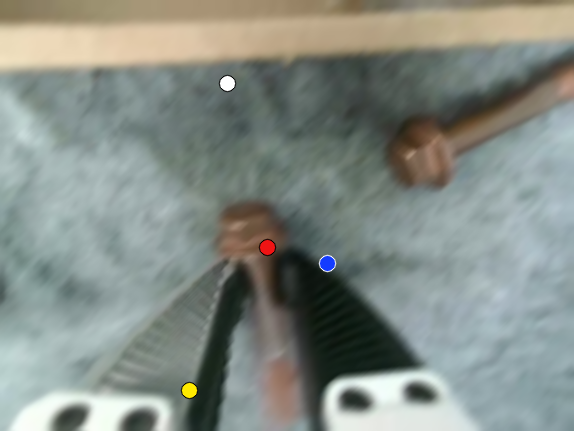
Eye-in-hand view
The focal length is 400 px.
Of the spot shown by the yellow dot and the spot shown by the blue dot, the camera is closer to the spot shown by the yellow dot.
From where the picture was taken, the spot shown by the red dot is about 4in away.
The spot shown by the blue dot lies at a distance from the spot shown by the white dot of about 2in.
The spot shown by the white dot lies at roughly 4in from the camera.
